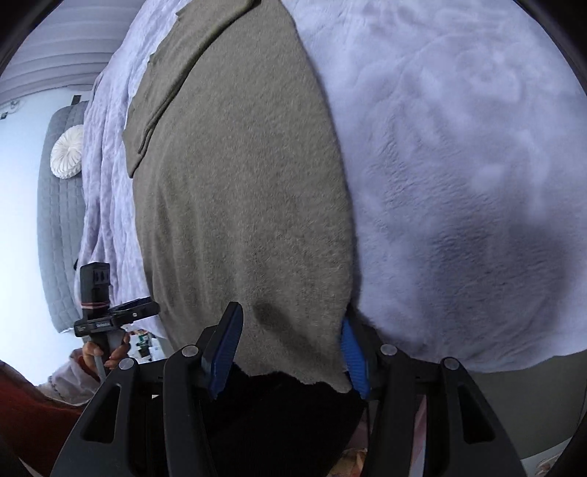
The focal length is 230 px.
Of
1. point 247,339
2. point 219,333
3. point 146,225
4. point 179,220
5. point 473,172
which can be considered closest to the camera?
point 473,172

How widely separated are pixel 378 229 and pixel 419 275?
0.028 metres

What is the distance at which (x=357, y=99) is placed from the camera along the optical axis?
8.9 cm

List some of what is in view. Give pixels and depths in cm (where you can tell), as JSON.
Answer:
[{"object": "grey quilted headboard", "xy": [59, 220]}, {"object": "round white cushion", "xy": [68, 156]}, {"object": "pale lilac blanket", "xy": [459, 165], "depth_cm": 6.7}]

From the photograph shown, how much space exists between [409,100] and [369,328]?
0.349 ft

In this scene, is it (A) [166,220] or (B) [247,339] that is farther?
(A) [166,220]

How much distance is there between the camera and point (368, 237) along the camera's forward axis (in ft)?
0.331

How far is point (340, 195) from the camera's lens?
0.341 feet

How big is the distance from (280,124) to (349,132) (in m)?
0.042

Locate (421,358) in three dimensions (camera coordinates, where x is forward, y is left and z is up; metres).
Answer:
(0.092, -0.069, -0.056)

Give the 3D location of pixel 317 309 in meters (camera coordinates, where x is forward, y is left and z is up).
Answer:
(0.118, -0.016, -0.032)

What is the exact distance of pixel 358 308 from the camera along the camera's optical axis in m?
0.111

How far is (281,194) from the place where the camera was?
0.403ft

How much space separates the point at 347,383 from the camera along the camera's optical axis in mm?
118

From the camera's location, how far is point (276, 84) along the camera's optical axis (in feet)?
0.367

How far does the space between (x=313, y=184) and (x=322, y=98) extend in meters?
0.048

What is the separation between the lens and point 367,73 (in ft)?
0.266

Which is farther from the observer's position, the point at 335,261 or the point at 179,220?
the point at 179,220
